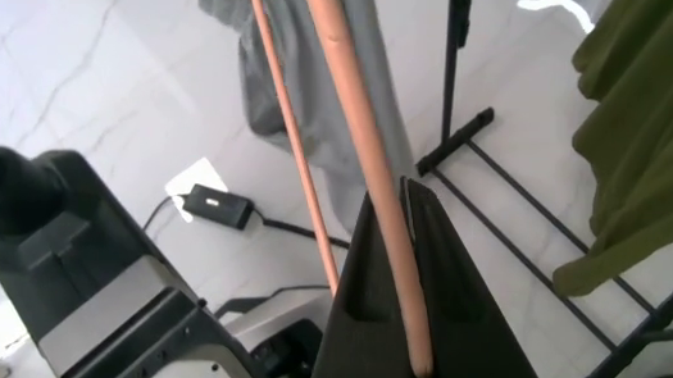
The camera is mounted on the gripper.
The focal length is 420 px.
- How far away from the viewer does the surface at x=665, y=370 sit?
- 936 mm
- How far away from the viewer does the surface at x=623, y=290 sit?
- 1028 mm
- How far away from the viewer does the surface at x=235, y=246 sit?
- 1301 mm
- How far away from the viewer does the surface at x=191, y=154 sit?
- 1465 mm
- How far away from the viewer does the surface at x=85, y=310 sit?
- 464 mm
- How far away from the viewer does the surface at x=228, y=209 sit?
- 1330 mm
